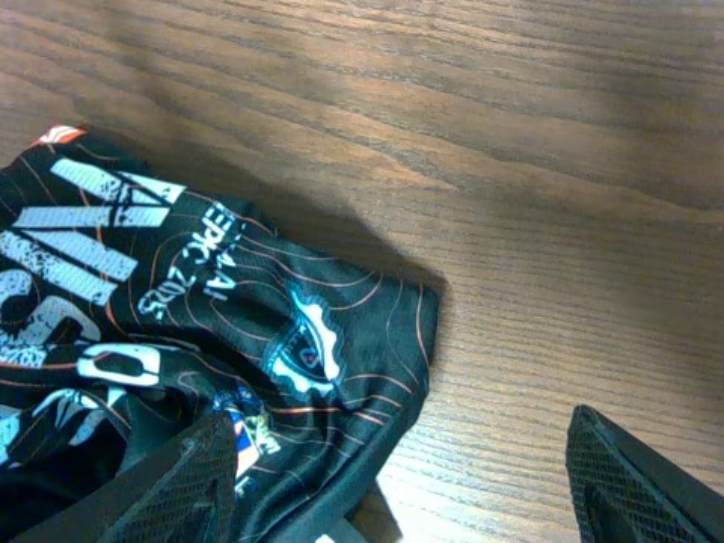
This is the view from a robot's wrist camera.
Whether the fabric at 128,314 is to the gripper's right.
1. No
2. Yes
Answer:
1
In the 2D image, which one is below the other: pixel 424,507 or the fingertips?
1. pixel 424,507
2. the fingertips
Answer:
1
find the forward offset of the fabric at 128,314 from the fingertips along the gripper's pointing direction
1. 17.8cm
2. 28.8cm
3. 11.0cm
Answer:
3
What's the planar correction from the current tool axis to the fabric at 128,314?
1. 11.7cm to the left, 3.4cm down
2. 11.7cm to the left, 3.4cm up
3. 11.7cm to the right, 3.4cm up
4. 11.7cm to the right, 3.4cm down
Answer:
1
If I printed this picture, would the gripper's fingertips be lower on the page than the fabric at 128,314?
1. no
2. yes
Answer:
2
